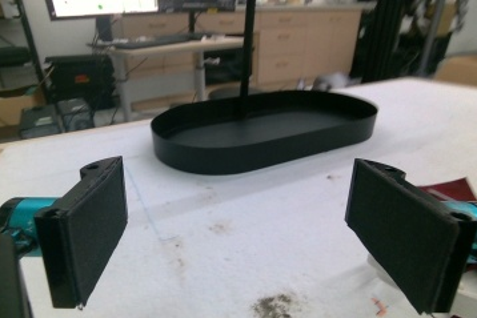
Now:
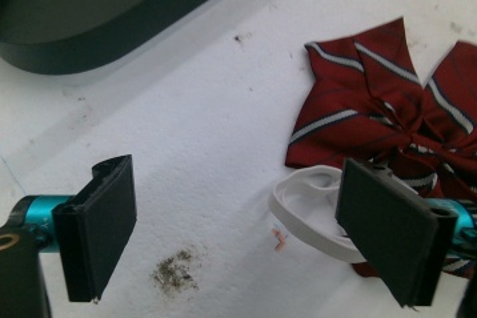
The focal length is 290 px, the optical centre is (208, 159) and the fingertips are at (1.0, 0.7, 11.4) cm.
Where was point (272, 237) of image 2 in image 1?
[372, 304]
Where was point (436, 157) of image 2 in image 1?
out of view
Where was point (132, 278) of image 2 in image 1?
[233, 305]
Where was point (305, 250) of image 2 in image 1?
out of view
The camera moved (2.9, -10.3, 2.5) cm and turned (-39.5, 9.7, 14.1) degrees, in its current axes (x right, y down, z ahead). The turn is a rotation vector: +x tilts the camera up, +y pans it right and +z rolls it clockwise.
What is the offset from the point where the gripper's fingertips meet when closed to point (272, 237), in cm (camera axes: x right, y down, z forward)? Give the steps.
Same point in image 1: (372, 304)
Lens distortion: small
Corrected for the turn = (372, 304) rotated by (39.5, -9.7, -14.1) degrees = (309, 58)
Shift in y = 58 − 237 = -179 px
Pixels from centre = 58 − 159 = -101 px
Depth = (focal length × move down − pixels from centre × move ahead) / shift = (290 × (-10.3) − (-101) × 2.5) / (-179) = (-2987 − (-252.5)) / (-179) = -2734.5 / (-179) = 15.3 cm
Right of the camera = (x − centre x) × depth / focal length = (272 − 208) × 15.3 / 290 = 3.4 cm
Down from the camera = (y − centre y) × depth / focal length = (237 − 159) × 15.3 / 290 = 4.1 cm
From the fingertips = (right, down, depth) − fingertips = (3.4, 4.1, 15.3) − (1.0, 0.7, 11.4) = (2.4, 3.4, 3.9) cm
Would closing now pinch that exact spot? no
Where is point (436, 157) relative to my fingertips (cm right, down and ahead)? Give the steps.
Same point in image 1: out of view, so can't triangulate
Estimated depth ≈ 14.7 cm
Right of the camera = (x − centre x) × depth / focal length = (436 − 208) × 14.7 / 290 = 11.6 cm
Down from the camera = (y − centre y) × depth / focal length = (157 − 159) × 14.7 / 290 = -0.1 cm
From the fingertips = (right, down, depth) − fingertips = (11.6, -0.1, 14.7) − (1.0, 0.7, 11.4) = (10.6, -0.8, 3.3) cm
Would closing now pinch that exact spot? no
